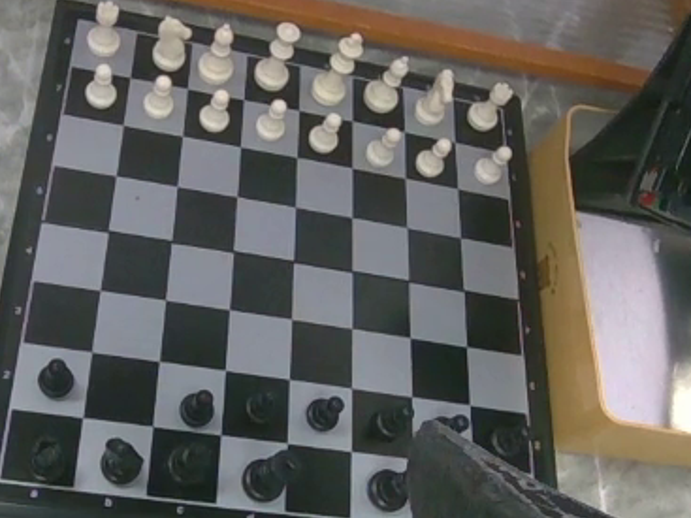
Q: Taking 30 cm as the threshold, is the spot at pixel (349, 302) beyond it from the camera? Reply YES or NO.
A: YES
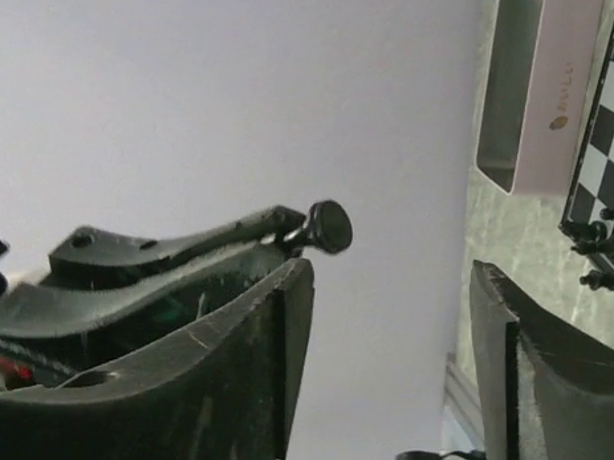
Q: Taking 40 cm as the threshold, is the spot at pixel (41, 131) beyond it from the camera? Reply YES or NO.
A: YES
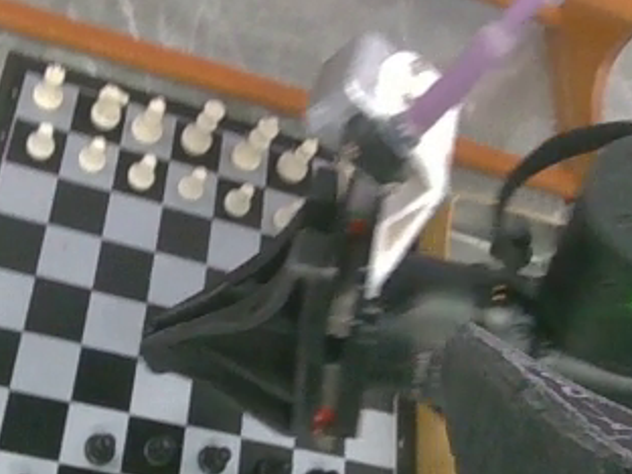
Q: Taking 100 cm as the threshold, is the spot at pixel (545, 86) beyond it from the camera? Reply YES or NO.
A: NO
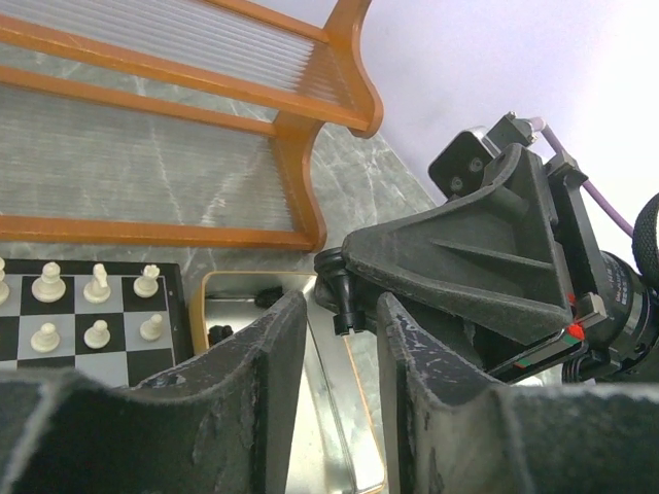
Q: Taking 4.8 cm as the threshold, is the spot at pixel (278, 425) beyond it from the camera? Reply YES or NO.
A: YES
